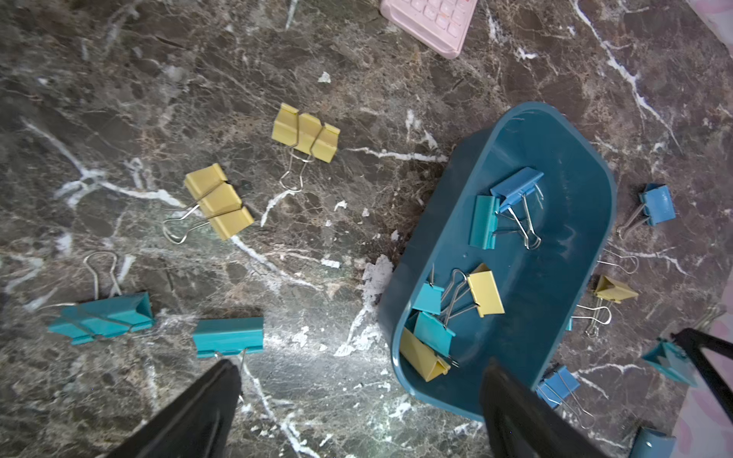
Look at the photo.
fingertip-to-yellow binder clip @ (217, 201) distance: 15.7cm
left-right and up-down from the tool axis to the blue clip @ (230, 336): left 10.1cm, then down 7.5cm
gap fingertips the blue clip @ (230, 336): 15.1cm
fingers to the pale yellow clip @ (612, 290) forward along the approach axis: 20.1cm
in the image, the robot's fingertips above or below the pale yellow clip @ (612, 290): below
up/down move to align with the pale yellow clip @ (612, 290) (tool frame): down 13.0cm
